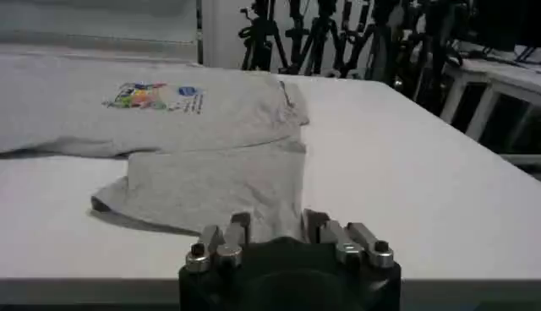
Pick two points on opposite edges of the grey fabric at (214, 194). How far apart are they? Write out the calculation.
Real span ≈ 17.2 cm
Edge pixels: (106, 205), (301, 187)
Span in pixels = √((301 - 106)² + (205 - 187)²) = 196 px
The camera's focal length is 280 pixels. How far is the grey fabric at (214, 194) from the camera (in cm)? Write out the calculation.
Depth = focal length · real span / span in pixels = 280 · 17.2 / 196 = 24.6 cm
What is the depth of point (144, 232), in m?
0.213
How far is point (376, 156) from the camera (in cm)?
36.0
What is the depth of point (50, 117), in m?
0.367
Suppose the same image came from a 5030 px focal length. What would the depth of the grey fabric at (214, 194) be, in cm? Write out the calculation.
Depth = focal length · real span / span in pixels = 5030 · 17.2 / 196 = 441.4 cm
